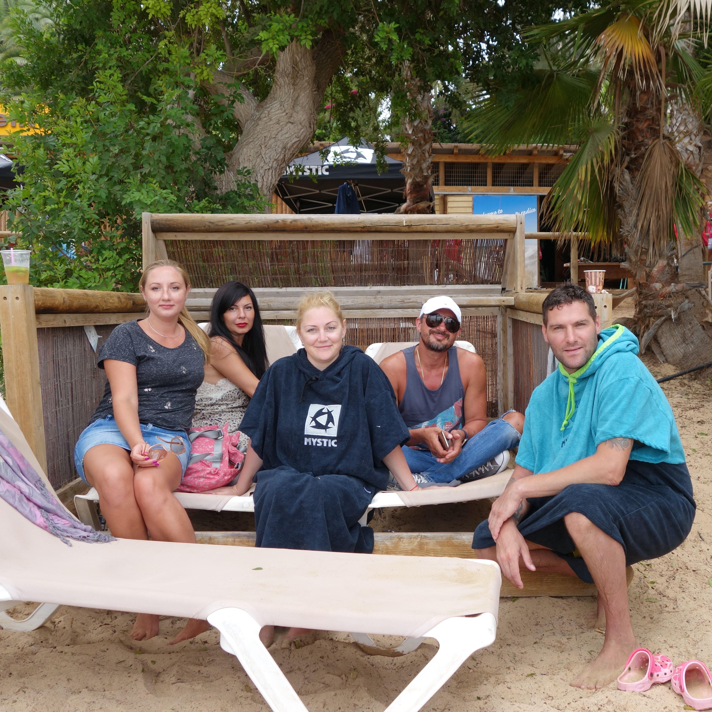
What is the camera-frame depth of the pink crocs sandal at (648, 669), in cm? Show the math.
Edge pixels: (618, 676), (672, 676)
True span across the view ≈ 18.2 cm
Apparent span = 672 - 618 = 54 px
Focal length ≈ 670 px
Distance from the camera = focal length * true span / apparent span = 670 * 18.2 / 54 = 225.8 cm
